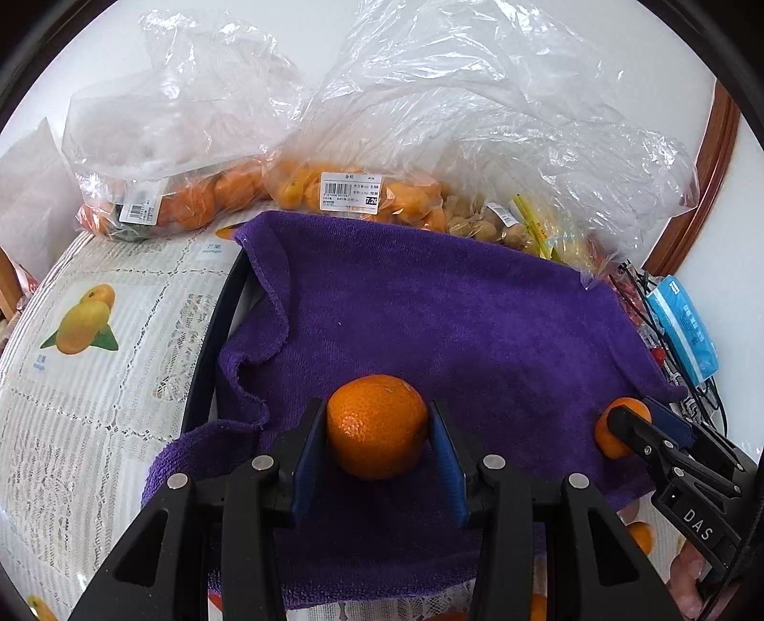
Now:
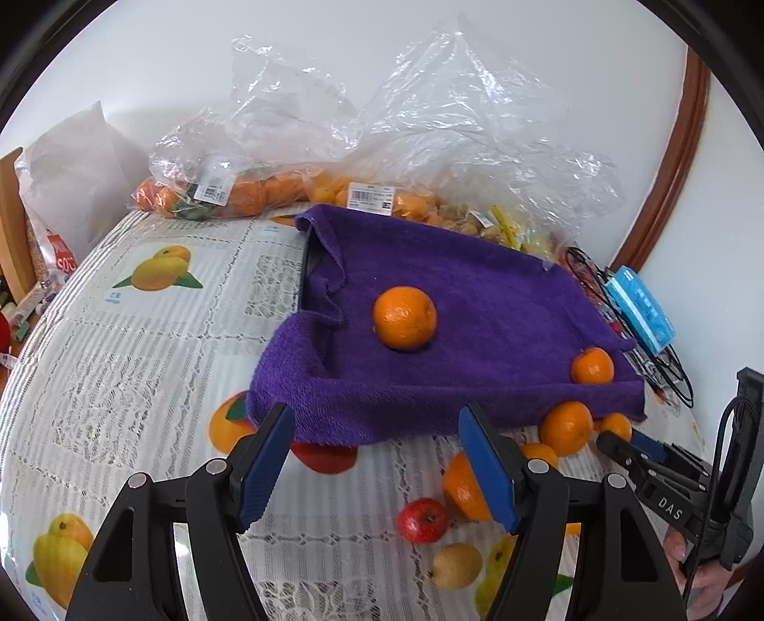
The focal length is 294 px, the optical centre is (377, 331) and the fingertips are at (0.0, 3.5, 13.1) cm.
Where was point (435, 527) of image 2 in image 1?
out of view
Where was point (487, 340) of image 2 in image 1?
[503, 416]
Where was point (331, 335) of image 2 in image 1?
[256, 439]
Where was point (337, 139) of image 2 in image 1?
[279, 116]
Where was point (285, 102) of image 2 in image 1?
[205, 80]
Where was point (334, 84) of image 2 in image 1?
[261, 39]
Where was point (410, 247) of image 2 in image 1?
[399, 264]
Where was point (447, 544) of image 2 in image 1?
out of view
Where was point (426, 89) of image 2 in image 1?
[407, 27]
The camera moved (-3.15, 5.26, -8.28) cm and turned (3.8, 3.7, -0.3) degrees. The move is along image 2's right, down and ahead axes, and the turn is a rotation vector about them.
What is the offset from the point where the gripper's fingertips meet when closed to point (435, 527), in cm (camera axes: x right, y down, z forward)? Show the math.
Match in image 1: out of view, so can't triangulate
Depth ≈ 11.1 cm
Right of the camera ≈ 2.7 cm
Down from the camera ≈ 9.0 cm
Offset = (right, down, depth) - fingertips = (2.7, 9.0, 11.1) - (0.0, 3.5, 13.1) = (2.7, 5.5, -2.0) cm
Between the fingers? no
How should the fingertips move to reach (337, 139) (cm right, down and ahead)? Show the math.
Match in image 1: (279, 116)
Lens distortion: too large to triangulate
Depth ≈ 21.1 cm
Right of the camera ≈ -3.4 cm
Down from the camera ≈ -16.4 cm
Offset = (right, down, depth) - fingertips = (-3.4, -16.4, 21.1) - (0.0, 3.5, 13.1) = (-3.4, -19.9, 8.0) cm
Between the fingers? no
